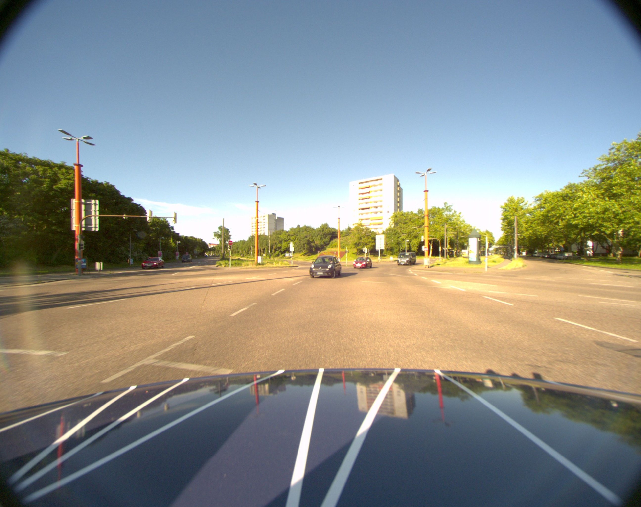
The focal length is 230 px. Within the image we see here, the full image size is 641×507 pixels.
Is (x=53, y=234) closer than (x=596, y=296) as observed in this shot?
No

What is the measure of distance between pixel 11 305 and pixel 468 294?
18.0m

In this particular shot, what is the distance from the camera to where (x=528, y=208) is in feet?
141

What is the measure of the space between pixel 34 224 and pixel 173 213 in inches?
847

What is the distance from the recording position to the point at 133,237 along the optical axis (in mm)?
38849

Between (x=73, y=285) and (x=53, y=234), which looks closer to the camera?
(x=73, y=285)

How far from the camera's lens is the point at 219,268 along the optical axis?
2826cm

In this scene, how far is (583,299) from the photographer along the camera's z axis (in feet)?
31.2

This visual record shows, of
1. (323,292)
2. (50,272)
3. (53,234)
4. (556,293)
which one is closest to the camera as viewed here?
(323,292)

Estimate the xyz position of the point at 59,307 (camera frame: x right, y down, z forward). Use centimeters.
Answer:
(-906, 177, 777)

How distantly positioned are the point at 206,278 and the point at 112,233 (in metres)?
28.4

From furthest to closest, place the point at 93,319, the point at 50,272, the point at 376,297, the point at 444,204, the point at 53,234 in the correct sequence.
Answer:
the point at 444,204 > the point at 53,234 > the point at 50,272 > the point at 376,297 > the point at 93,319

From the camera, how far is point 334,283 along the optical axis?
14.1 metres

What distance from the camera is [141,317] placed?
20.6 ft

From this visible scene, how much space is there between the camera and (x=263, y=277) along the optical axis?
53.5 feet

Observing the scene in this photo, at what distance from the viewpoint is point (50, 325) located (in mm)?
5770

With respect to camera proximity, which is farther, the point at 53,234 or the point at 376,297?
the point at 53,234

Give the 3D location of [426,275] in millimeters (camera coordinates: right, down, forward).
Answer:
(9848, 1857, 21207)

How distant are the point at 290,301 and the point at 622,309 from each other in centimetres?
1131

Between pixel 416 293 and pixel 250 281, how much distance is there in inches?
377

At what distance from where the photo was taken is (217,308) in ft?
23.6

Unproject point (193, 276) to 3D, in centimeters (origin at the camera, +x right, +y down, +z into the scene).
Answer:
(-1041, 166, 1829)

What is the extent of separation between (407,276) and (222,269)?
1992 centimetres
